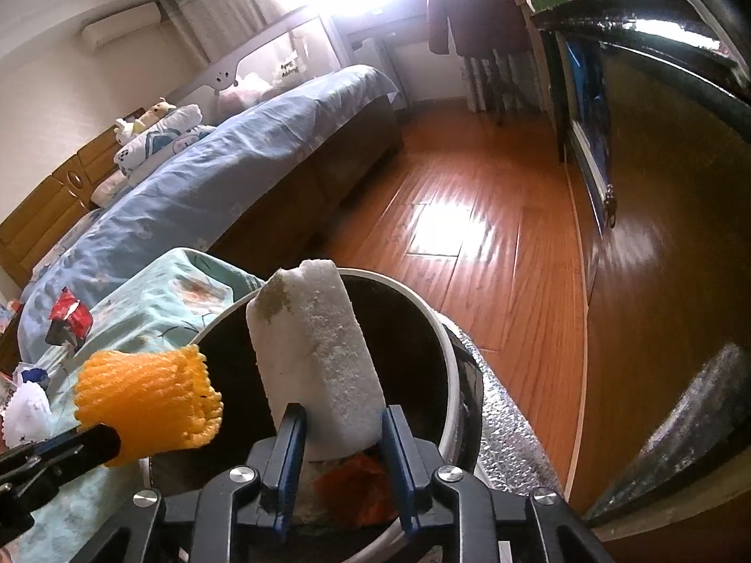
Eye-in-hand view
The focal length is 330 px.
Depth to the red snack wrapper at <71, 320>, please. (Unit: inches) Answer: 11.9 in.
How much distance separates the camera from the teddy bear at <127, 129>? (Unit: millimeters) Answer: 1339 mm.
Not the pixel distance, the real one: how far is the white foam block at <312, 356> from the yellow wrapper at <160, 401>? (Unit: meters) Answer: 0.079 m.
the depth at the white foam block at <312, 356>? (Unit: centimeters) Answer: 11.4 cm.
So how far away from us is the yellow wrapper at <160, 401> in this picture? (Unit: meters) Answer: 0.132 m.
